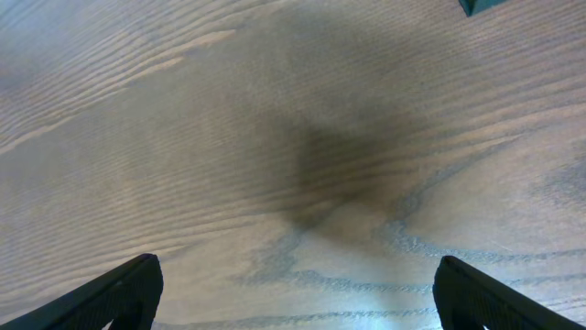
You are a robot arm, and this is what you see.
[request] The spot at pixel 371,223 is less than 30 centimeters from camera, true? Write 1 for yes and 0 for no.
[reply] 1
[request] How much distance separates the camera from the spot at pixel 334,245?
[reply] 21.9 centimeters
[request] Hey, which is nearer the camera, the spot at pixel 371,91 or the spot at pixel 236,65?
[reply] the spot at pixel 371,91
